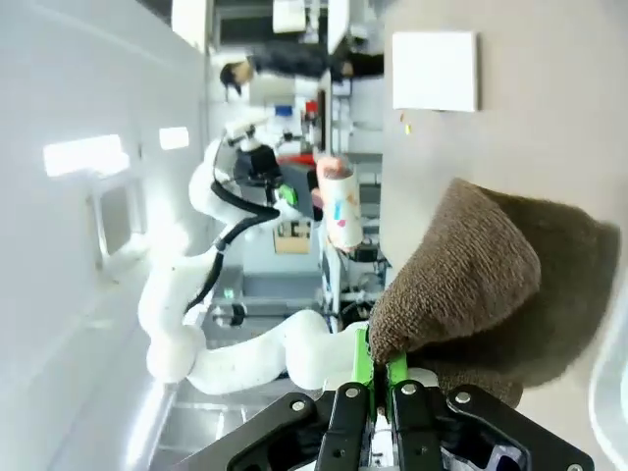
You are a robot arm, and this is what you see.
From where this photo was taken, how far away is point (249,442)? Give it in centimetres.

Roughly 8.2cm.

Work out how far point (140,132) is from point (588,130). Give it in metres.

About 3.522m, straight-line.

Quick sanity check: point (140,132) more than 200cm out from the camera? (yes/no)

Yes

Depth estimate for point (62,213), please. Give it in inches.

Close to 75.0in.

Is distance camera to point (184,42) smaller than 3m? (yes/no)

No

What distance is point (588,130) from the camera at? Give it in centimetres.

Close to 21.4cm.

